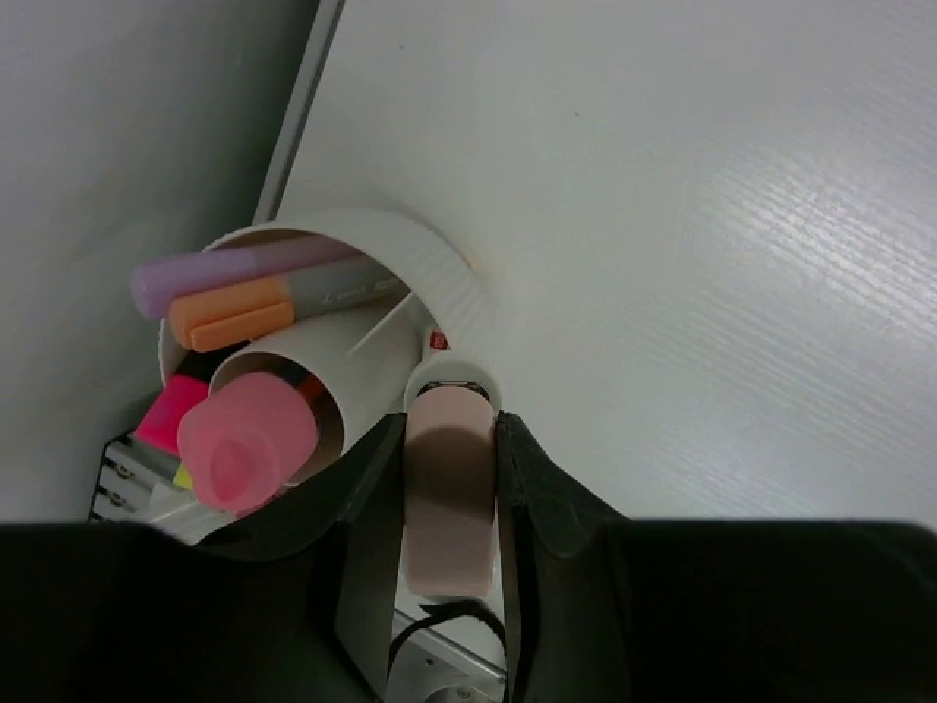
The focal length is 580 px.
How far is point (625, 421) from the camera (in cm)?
32.3
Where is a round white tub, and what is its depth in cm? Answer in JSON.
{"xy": [384, 236], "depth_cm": 24.7}
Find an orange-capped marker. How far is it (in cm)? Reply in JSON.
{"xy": [236, 314], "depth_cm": 22.9}
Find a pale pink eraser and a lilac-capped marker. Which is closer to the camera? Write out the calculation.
Pale pink eraser: pixel (450, 500), depth ≈ 13.4 cm
Lilac-capped marker: pixel (221, 280), depth ≈ 23.2 cm
Depths: 13.4 < 23.2
Answer: pale pink eraser
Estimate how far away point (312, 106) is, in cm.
30.3
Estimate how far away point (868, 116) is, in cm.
24.7
